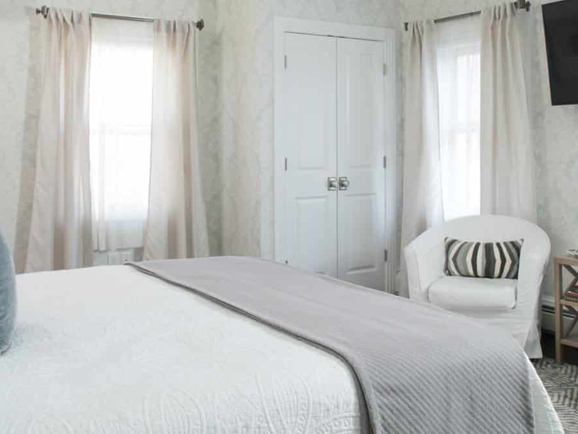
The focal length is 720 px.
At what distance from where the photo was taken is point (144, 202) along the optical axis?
16.5ft

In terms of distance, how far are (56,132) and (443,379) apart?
11.7 ft

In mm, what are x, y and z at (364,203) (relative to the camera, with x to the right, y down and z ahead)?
(547, -100, 5195)

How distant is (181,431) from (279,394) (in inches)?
9.2

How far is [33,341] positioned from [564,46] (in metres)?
3.15

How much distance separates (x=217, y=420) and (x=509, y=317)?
2.48m

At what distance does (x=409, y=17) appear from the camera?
17.0 ft

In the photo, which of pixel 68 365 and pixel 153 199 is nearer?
pixel 68 365

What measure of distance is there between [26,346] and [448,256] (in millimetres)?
2683

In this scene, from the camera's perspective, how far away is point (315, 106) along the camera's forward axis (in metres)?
4.96

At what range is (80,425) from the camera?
1.45 metres

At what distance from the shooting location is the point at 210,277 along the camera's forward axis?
2.86m

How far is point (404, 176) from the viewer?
5082 mm

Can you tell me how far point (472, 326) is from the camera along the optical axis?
2007mm

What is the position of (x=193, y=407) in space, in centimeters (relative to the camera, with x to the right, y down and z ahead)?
(-20, 40, 153)

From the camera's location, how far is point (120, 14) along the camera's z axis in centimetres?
486

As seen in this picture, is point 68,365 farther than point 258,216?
No

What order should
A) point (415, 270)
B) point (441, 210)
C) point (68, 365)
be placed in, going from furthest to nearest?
1. point (441, 210)
2. point (415, 270)
3. point (68, 365)

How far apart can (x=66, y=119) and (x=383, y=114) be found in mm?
2139

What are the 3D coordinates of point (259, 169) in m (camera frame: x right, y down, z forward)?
(-0.19, -0.32, 4.83)

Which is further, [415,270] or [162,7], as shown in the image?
[162,7]

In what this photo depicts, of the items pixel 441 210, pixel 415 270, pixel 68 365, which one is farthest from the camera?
pixel 441 210

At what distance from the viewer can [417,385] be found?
172 cm
